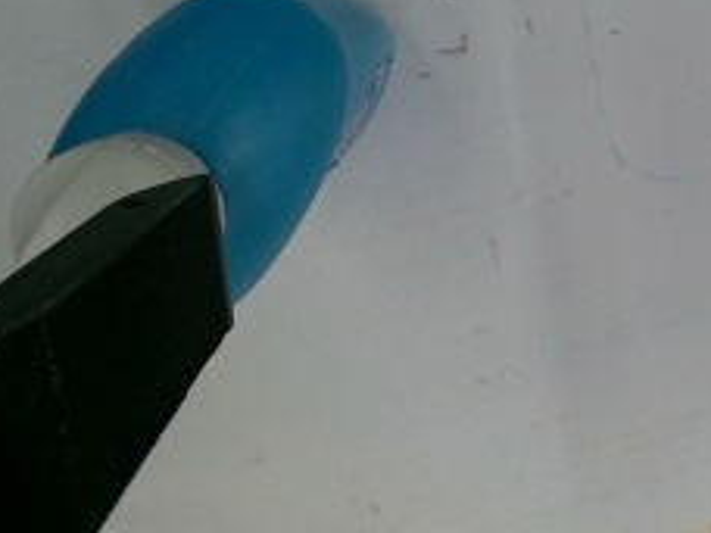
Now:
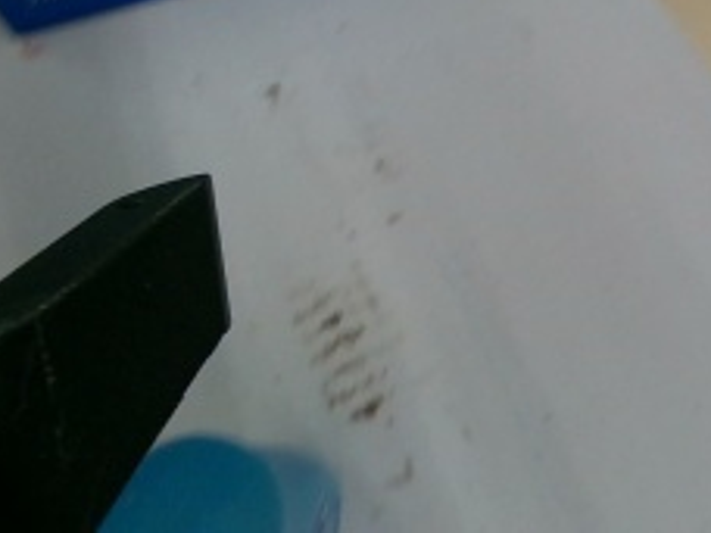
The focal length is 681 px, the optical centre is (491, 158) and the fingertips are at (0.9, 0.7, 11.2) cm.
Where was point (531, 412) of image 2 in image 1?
[599, 23]
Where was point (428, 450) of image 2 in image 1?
[487, 31]
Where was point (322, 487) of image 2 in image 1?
[378, 46]
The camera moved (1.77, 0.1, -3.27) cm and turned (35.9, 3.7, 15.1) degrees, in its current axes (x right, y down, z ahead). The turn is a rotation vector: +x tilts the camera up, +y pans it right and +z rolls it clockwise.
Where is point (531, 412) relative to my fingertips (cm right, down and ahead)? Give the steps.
Same point in image 1: (599, 23)
Lens distortion: small
With the camera's turn undone = (599, 23) rotated by (-35.9, -3.7, -15.1) degrees = (578, 445)
Parallax in x = 578 - 531 = 47 px
Pixels from centre = 578 - 491 = 87 px
Depth = (focal length * move right - pixels from centre * move ahead) / parallax = (681 * 1.77 - 87 * (-3.27)) / 47 = (1205.37 - (-284.49)) / 47 = 1489.86 / 47 = 31.7 cm
Right of the camera = (x - centre x) * depth / focal length = (531 - 491) * 31.7 / 681 = 1.9 cm
Down from the camera = (y - centre y) * depth / focal length = (412 - 158) * 31.7 / 681 = 11.8 cm
Offset = (right, down, depth) - fingertips = (1.9, 11.8, 31.7) - (0.9, 0.7, 11.2) = (1.0, 11.1, 20.5) cm
Between the fingers? no
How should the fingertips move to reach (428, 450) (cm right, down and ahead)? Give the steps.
Same point in image 1: (487, 31)
Lens distortion: small
With the camera's turn undone = (487, 31) rotated by (-35.9, -3.7, -15.1) degrees = (465, 488)
Parallax in y = 488 - 450 = 38 px
Pixels from centre = 488 - 158 = 330 px
Depth = (focal length * move down - pixels from centre * move ahead) / parallax = (681 * 0.1 - 330 * (-3.27)) / 38 = (68.1 - (-1079.1)) / 38 = 1147.2 / 38 = 30.2 cm
Right of the camera = (x - centre x) * depth / focal length = (428 - 491) * 30.2 / 681 = -2.8 cm
Down from the camera = (y - centre y) * depth / focal length = (450 - 158) * 30.2 / 681 = 12.9 cm
Offset = (right, down, depth) - fingertips = (-2.8, 12.9, 30.2) - (0.9, 0.7, 11.2) = (-3.7, 12.2, 19.0) cm
Between the fingers? no
